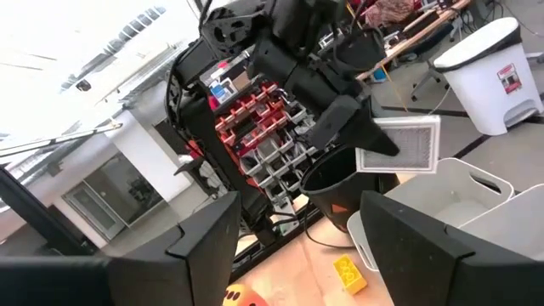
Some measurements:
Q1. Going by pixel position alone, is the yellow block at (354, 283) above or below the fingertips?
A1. In the photo, the yellow block at (354, 283) is below the fingertips.

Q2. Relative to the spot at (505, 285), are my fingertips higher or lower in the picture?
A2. The fingertips are higher in the picture.

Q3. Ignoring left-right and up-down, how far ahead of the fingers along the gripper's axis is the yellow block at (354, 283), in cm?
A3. Around 22.7 cm forward.

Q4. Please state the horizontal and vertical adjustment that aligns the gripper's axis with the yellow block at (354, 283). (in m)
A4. Aligning the claw with the yellow block at (354, 283) in the tool frame takes 0.113 m right and 0.277 m down.

